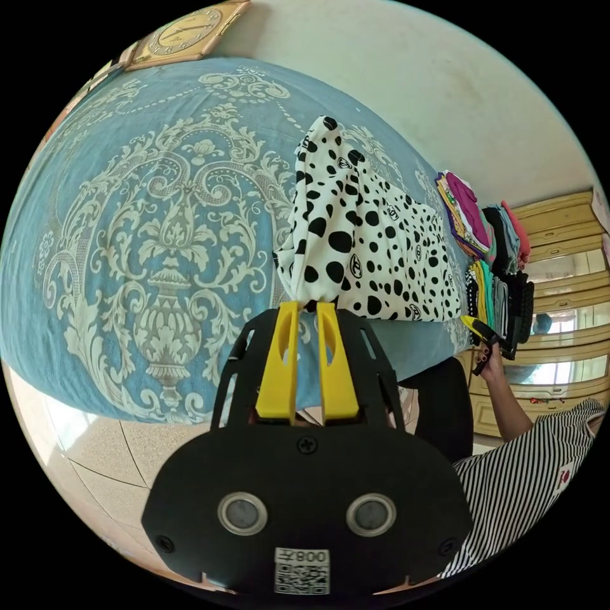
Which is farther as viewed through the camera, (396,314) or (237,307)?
(396,314)

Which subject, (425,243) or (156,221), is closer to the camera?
(156,221)

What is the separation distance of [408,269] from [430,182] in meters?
1.02

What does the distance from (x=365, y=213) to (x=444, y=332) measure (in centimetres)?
59.4

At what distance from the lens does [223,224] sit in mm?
272

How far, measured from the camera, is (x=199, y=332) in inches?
9.48

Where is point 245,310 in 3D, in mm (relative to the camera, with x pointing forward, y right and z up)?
(279, -100, 1)

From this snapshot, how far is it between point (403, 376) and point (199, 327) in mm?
546

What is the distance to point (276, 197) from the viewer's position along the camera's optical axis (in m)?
0.33

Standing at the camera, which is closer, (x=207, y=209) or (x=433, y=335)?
(x=207, y=209)

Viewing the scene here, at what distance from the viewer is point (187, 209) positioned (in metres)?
0.24

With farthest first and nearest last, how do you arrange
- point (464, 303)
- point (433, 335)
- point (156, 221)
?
point (464, 303) > point (433, 335) > point (156, 221)

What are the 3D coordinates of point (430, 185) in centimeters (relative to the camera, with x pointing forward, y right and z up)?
(86.6, 84.1, 85.1)

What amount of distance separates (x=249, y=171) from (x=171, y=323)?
332mm

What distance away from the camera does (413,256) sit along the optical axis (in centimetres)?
52.9

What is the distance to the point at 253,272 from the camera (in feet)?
0.95

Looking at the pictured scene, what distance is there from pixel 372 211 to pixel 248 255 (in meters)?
0.35

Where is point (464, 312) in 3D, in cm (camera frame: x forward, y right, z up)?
(85.6, 98.0, -1.0)

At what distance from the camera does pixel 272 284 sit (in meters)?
0.31

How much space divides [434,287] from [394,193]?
38.2 centimetres

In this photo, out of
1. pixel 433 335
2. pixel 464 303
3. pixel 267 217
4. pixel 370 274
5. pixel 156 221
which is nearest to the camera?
pixel 156 221

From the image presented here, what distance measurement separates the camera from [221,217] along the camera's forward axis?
0.888 feet

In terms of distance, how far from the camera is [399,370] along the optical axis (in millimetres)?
467
